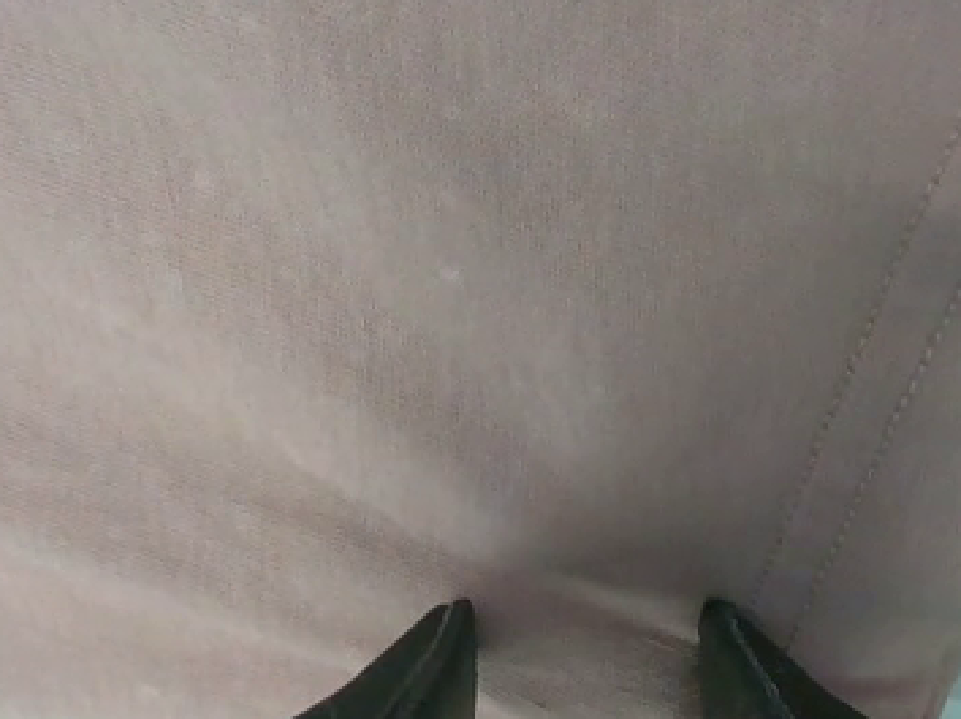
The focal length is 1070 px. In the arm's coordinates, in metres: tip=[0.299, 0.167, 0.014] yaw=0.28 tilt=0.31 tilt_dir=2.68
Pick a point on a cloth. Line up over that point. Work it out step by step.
Cloth: pixel (256, 245)
Going straight down, the gripper lands at: (584, 627)
Gap right in the picture ≈ -0.037 m
Gap up in the picture ≈ 0.054 m
Picture right, in the arm's axes = (cos(yaw), sin(yaw)) = (cos(0.28), sin(0.28)) = (0.961, 0.276)
Picture up, in the arm's axes = (-sin(yaw), cos(yaw)) = (-0.276, 0.961)
Move = gap right × picture right + gap up × picture up = -0.037 × (0.961, 0.276) + 0.054 × (-0.276, 0.961) = (-0.050, 0.042) m
Target = tip + move = (0.299, 0.167) + (-0.050, 0.042) = (0.249, 0.209) m
Length of the move = √((-0.050)² + 0.042²) = 0.065 m
Lined up before the move (within 0.02 m)? 0.065 ≥ 0.02, so no
